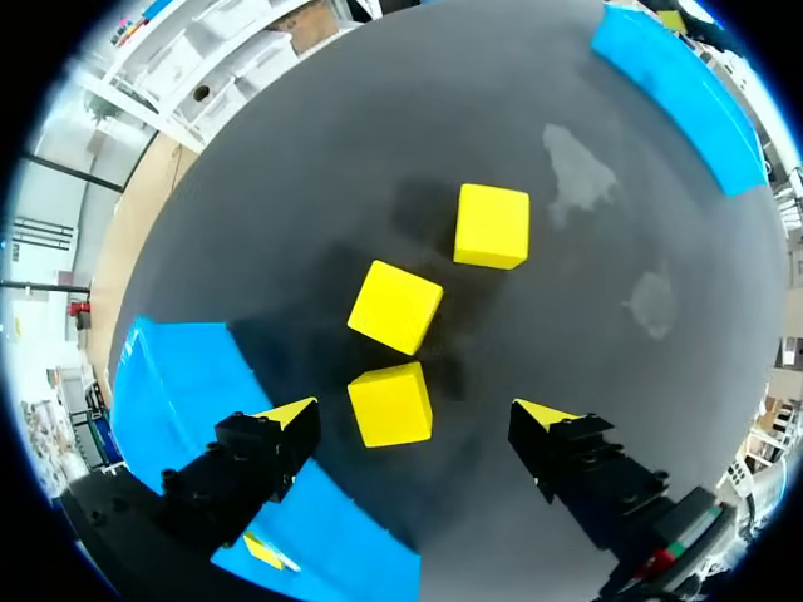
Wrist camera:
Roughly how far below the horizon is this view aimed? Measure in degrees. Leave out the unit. 81
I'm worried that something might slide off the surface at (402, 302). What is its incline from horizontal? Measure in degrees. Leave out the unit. 2
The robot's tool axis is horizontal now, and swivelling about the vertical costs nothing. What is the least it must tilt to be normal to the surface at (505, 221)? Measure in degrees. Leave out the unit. 89
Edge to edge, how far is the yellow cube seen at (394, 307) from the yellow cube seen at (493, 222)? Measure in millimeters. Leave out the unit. 16
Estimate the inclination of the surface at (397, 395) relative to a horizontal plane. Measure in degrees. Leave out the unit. 5
